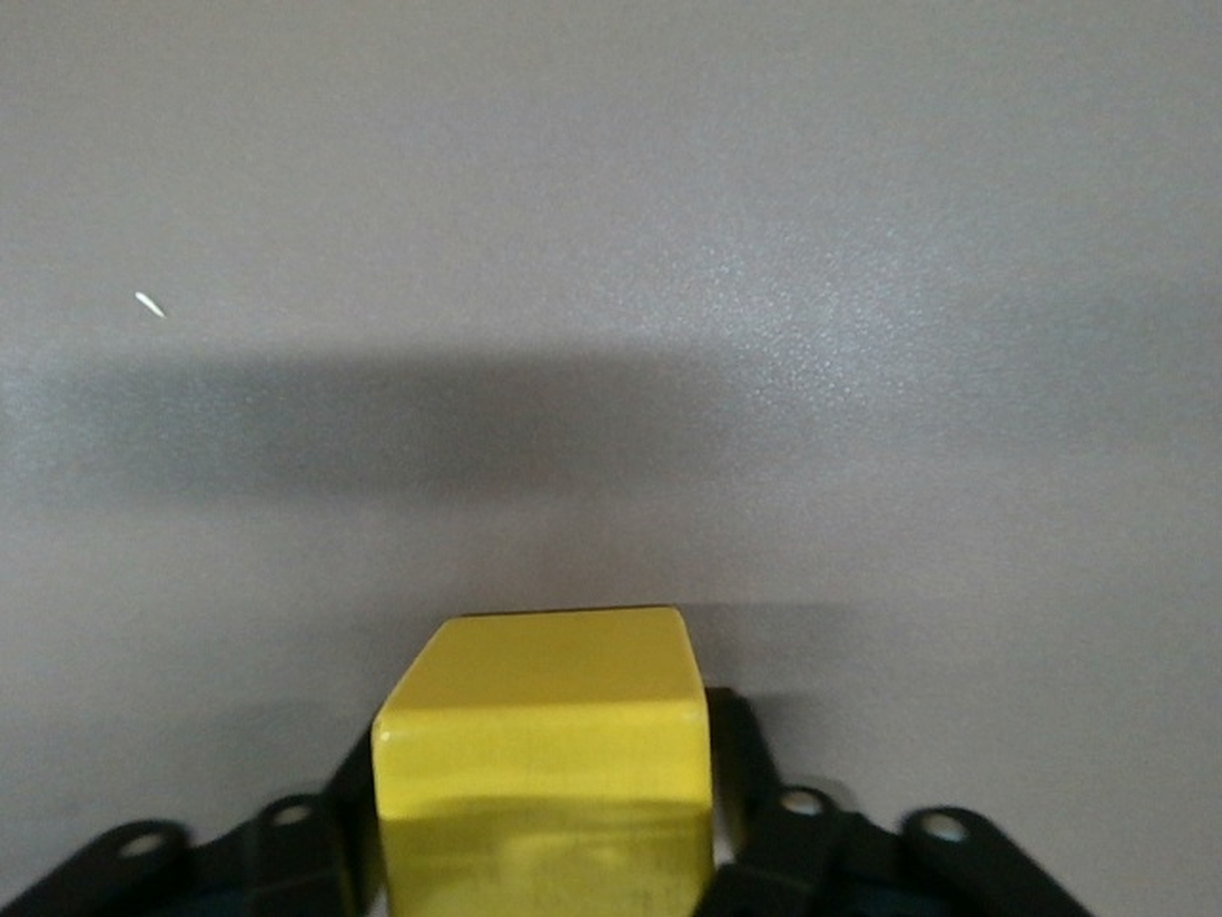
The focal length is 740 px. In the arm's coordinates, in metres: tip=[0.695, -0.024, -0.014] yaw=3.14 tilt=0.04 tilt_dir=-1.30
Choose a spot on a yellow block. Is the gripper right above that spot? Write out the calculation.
Yellow block: pixel (541, 740)
Where the gripper would land: (567, 730)
Gap right in the picture ≈ 0.000 m
Gap up in the picture ≈ 0.022 m
Picture right, in the arm's axes = (cos(yaw), sin(yaw)) = (cos(3.14), sin(3.14)) = (-1.000, 0.002)
Picture up, in the arm's axes = (-sin(yaw), cos(yaw)) = (-0.002, -1.000)
Move = gap right · picture right + gap up · picture up = 0.000 · (-1.000, 0.002) + 0.022 · (-0.002, -1.000) = (0.000, -0.022) m
New position = tip + move = (0.695, -0.024) + (0.000, -0.022) = (0.695, -0.046) m
Length of the move = √(0.000² + (-0.022)²) = 0.022 m
Lined up (within 0.02 m)? 0.022 ≥ 0.02, so no
